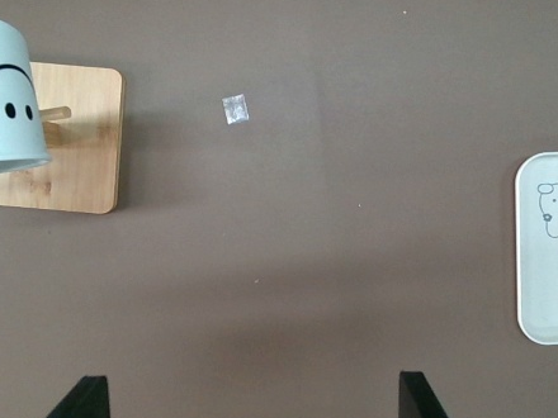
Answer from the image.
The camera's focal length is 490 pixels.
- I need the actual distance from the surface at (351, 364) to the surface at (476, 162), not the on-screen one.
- It's about 270 mm.
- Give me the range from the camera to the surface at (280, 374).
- Depth: 568 mm.
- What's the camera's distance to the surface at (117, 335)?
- That's 565 mm.
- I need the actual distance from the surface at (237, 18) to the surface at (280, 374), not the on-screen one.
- I'd say 405 mm.
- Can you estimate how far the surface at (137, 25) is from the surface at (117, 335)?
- About 348 mm.
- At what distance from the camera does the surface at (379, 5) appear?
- It's roughly 536 mm from the lens.
